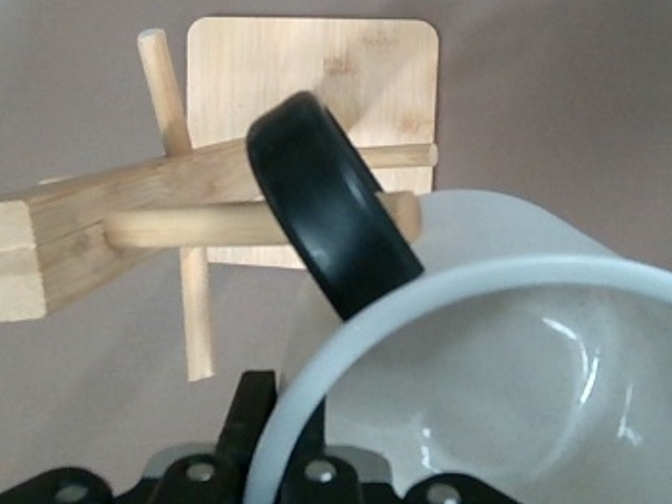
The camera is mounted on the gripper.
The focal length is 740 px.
Looking at the picture, what's the actual width of the black loop handle seen at (316, 184) (m)?
Answer: 0.017 m.
